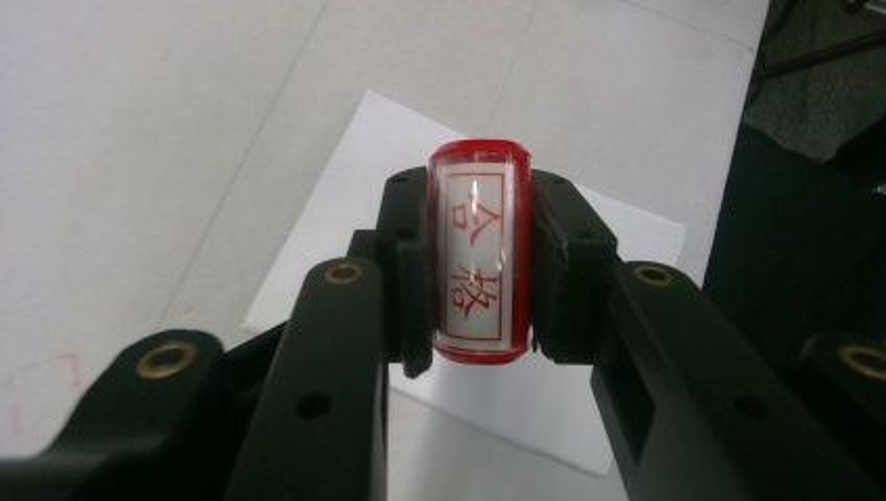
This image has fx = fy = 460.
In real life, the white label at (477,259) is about 4.0 centimetres long.
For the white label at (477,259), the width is 1.5 centimetres.
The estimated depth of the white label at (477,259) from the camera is 9.6 centimetres.
